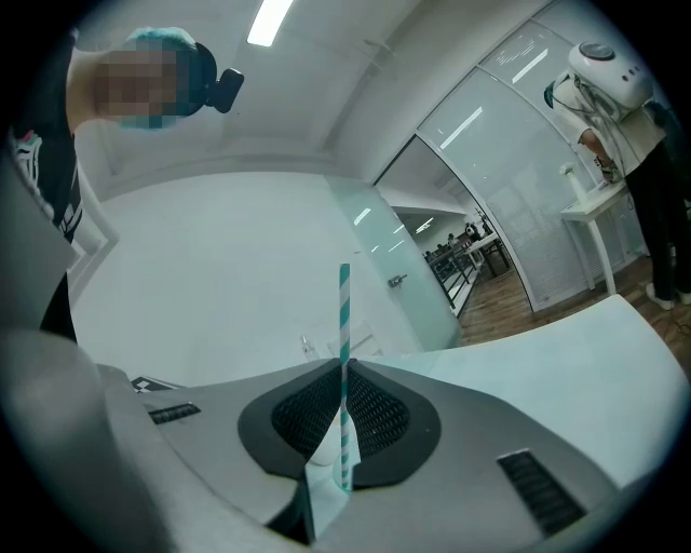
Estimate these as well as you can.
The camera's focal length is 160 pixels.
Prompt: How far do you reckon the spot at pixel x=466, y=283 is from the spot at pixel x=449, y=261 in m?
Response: 0.62 metres.

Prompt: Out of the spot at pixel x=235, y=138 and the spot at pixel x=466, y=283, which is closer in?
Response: The spot at pixel x=235, y=138.

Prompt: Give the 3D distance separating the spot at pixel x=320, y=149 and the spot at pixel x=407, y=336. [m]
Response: 2.79 metres.

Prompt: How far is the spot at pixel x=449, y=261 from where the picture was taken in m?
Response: 3.17 metres.

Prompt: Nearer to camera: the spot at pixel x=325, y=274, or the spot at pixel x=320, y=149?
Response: The spot at pixel x=325, y=274.

